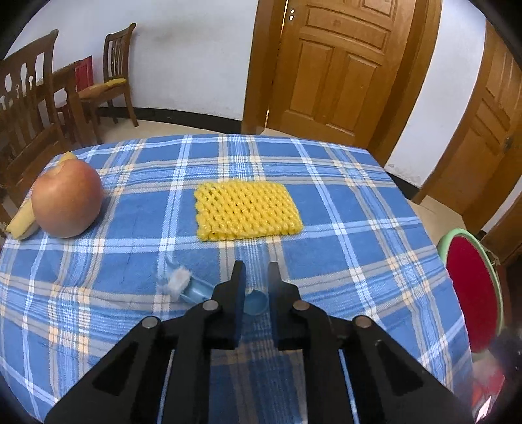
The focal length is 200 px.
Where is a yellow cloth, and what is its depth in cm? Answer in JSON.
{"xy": [234, 209], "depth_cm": 15.9}
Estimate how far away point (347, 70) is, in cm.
93.4
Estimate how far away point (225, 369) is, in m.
0.09
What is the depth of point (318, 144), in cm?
28.0
